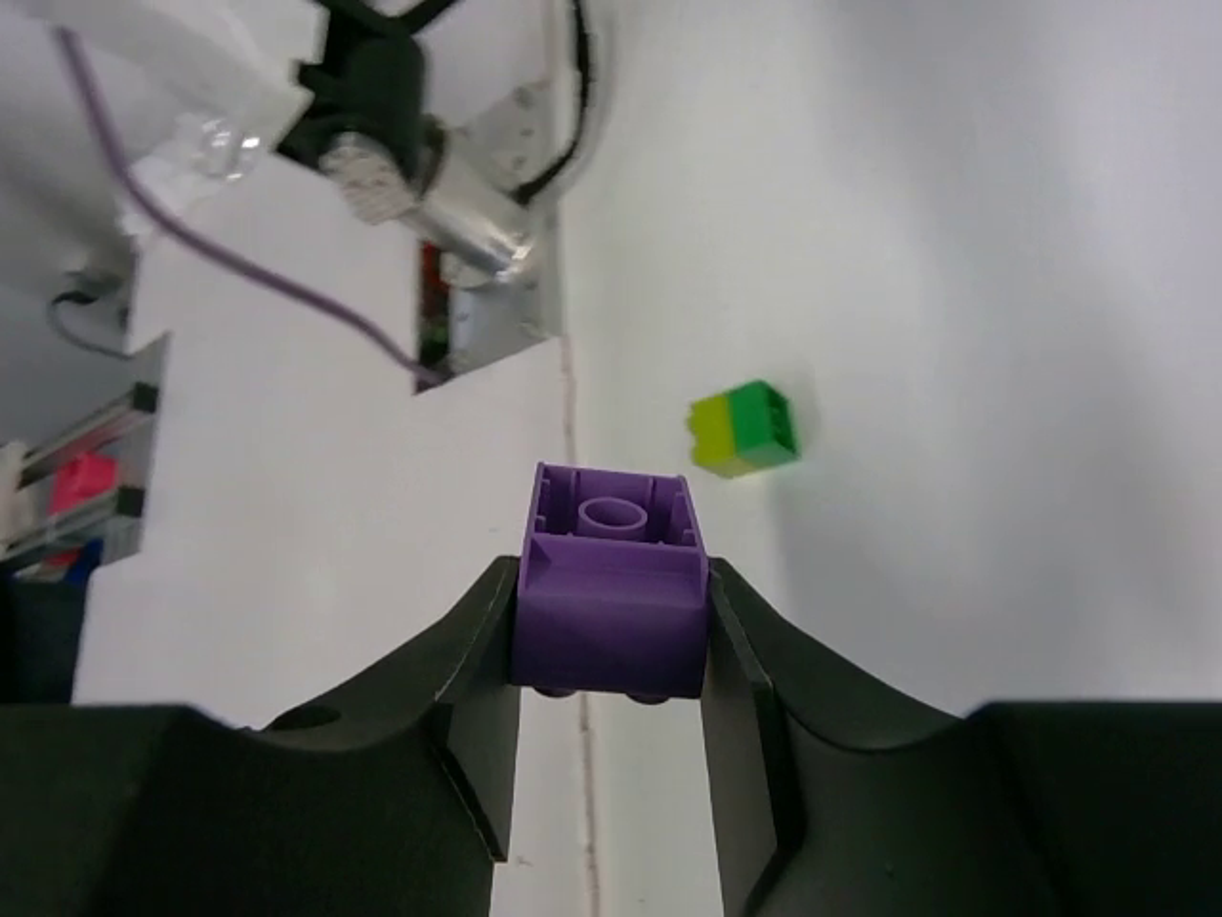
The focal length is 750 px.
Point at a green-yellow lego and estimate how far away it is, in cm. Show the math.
Pixel: (739, 428)
Opposite edges: (695, 442), (789, 417)
Size in the image = sqrt((789 - 695)^2 + (442 - 417)^2) = 97 px
Physical size ≈ 4.5 cm
Distance = focal length * physical size / size in the image = 750 * 4.5 / 97 = 34.8 cm
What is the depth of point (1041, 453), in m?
0.293
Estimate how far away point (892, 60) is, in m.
0.372
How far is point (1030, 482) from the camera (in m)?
0.294
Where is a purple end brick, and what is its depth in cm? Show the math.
Pixel: (613, 577)
Opposite edges: (521, 576), (707, 594)
Size in the image = sqrt((707 - 521)^2 + (594 - 576)^2) = 187 px
Physical size ≈ 3.1 cm
Distance = focal length * physical size / size in the image = 750 * 3.1 / 187 = 12.4 cm
